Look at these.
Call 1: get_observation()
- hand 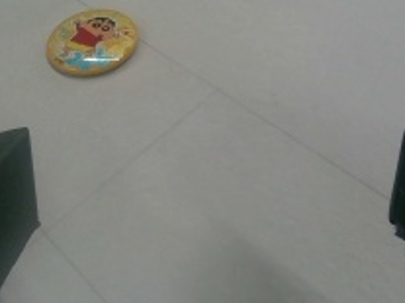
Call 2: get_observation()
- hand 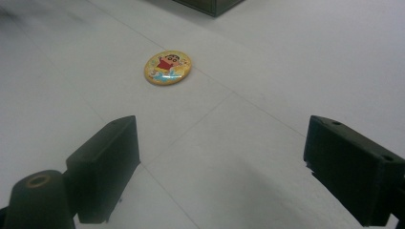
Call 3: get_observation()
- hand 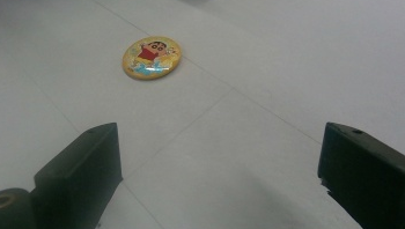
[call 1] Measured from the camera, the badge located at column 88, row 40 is 19.4 cm away.
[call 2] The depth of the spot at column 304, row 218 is 11.7 cm.
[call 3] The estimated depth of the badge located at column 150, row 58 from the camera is 18.3 cm.
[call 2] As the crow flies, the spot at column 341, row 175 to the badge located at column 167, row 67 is 15.4 cm.
